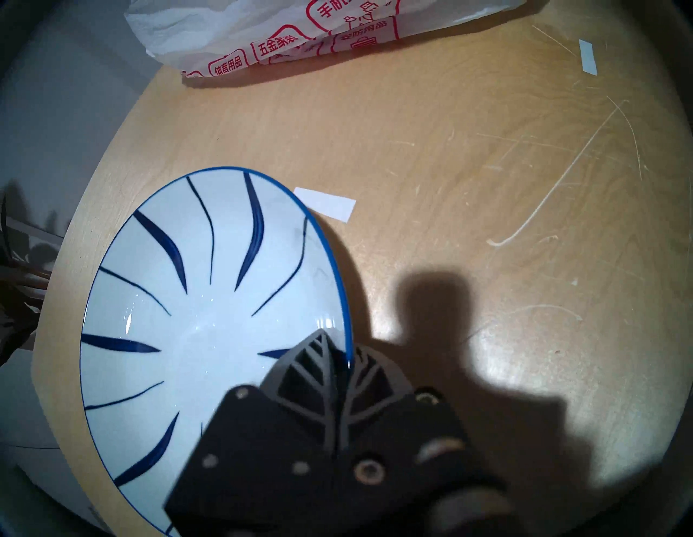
Which has the lower depth value, the surface at column 514, row 75 or the surface at column 312, row 39?
Answer: The nearer one is the surface at column 514, row 75.
In terms of depth, which comes first from the camera: the surface at column 113, row 404 or the surface at column 505, row 279?
Answer: The surface at column 505, row 279 is the nearer one.
Estimate depth: the surface at column 168, row 263.
Answer: It's about 15.8 cm away.
